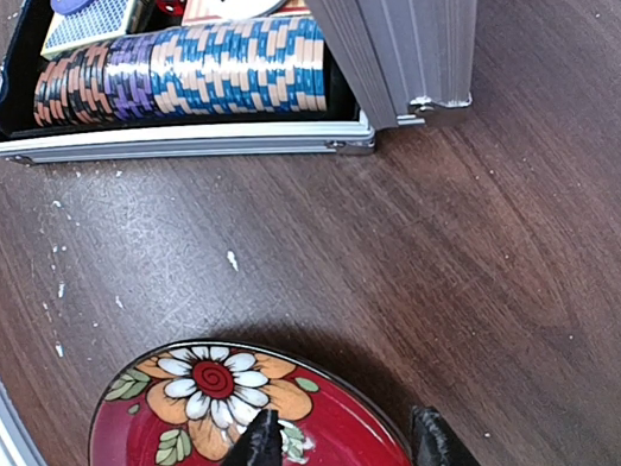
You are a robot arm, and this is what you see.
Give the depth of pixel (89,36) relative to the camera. Estimated at 17.0cm.
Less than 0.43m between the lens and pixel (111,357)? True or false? True
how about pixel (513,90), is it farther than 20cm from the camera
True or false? False
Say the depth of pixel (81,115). Pixel (81,115) sits about 15.8cm away.
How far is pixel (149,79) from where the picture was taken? Roughly 14.1cm.
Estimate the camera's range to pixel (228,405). About 15.9cm from the camera.
